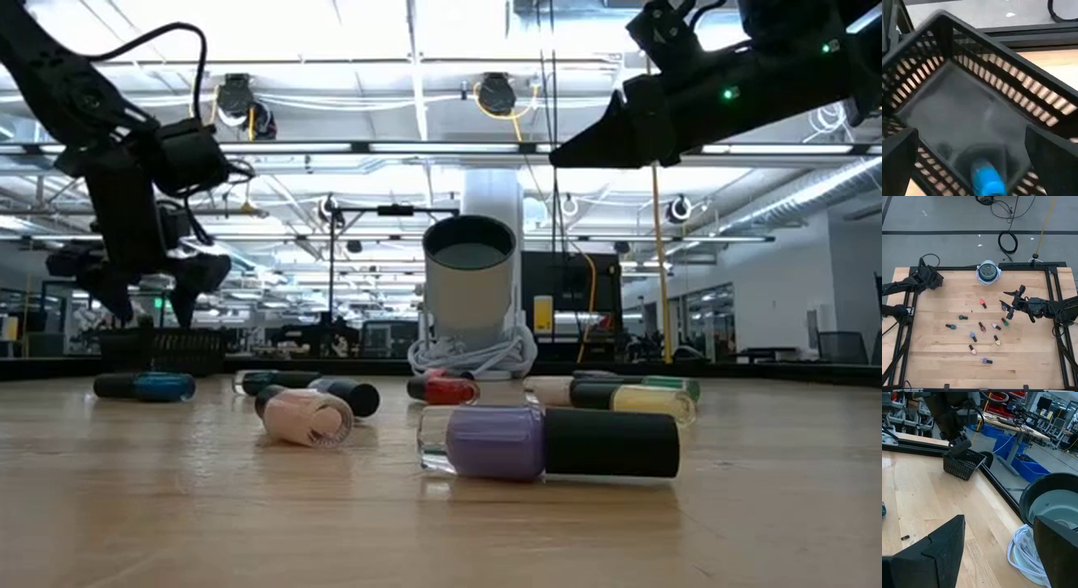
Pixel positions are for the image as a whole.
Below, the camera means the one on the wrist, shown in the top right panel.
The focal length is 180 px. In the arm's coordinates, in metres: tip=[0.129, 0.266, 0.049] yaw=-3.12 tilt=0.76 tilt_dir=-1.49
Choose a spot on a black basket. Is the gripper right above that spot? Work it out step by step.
Black basket: pixel (959, 93)
Where the gripper would land: (970, 144)
Gap right in the picture ≈ -0.009 m
Gap up in the picture ≈ 0.050 m
Picture right, in the arm's axes = (cos(yaw), sin(yaw)) = (cos(-3.12), sin(-3.12)) = (-1.000, -0.022)
Picture up, in the arm's axes = (-sin(yaw), cos(yaw)) = (0.022, -1.000)
Move = gap right * picture right + gap up * picture up = -0.009 * (-1.000, -0.022) + 0.050 * (0.022, -1.000) = (0.010, -0.050) m
Target = tip + move = (0.129, 0.266) + (0.010, -0.050) = (0.139, 0.216) m
Length of the move = sqrt(0.010^2 + (-0.050)^2) = 0.051 m
Lined up (within 0.02 m)? 0.051 >= 0.02, so no
